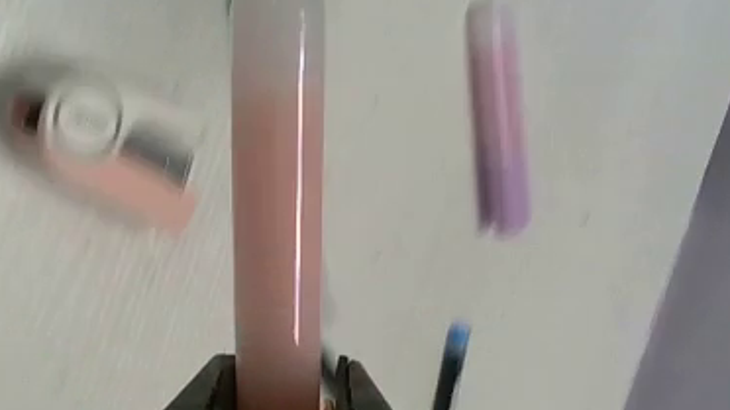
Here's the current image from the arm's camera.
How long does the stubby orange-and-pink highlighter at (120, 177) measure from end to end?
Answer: 5.7cm
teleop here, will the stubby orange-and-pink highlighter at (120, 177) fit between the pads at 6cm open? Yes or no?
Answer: yes
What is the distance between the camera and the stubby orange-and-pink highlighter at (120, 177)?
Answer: 23.1cm
